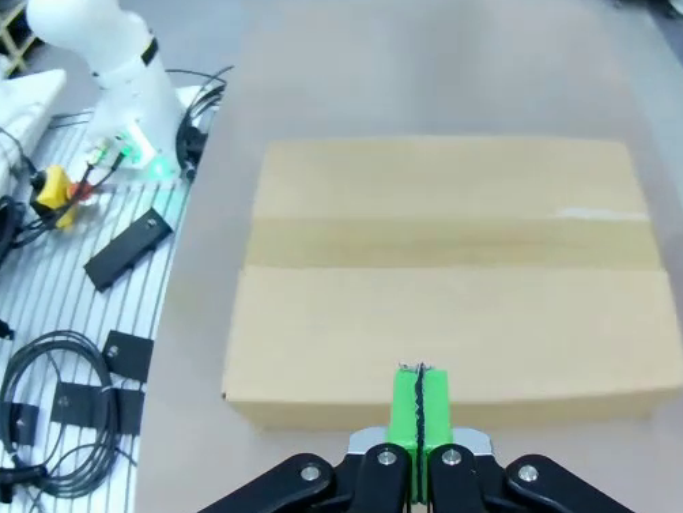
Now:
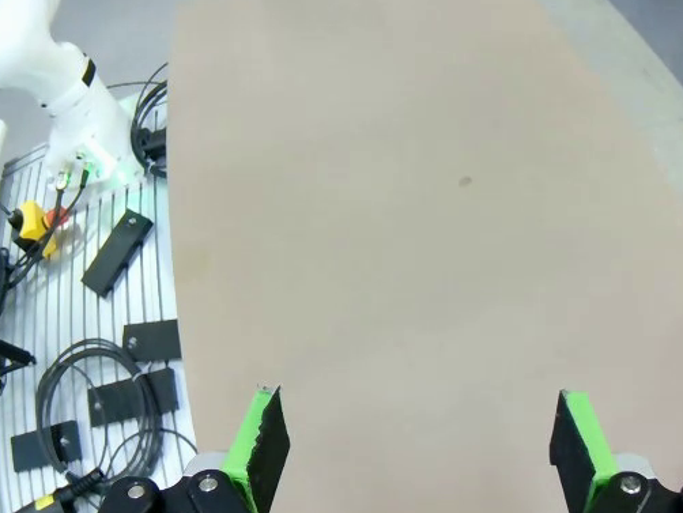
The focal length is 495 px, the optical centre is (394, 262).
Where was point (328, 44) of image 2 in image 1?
[406, 96]
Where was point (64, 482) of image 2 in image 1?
[9, 463]
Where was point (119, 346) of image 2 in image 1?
[99, 350]
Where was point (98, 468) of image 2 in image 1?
[45, 463]
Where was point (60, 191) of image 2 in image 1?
[90, 166]
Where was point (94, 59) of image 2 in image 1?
[186, 31]
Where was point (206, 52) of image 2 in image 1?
[275, 67]
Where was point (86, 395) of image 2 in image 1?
[54, 386]
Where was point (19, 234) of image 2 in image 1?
[37, 198]
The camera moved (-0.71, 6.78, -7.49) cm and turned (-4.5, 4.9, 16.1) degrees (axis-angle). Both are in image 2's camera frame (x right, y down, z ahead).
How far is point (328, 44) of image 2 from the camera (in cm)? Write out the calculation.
Match in image 1: (406, 96)
Lens distortion: too large to triangulate
Estimated depth ≈ 68.3 cm
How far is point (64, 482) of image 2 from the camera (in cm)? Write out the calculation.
Match in image 1: (9, 463)
Lens distortion: too large to triangulate
Estimated depth ≈ 56.1 cm
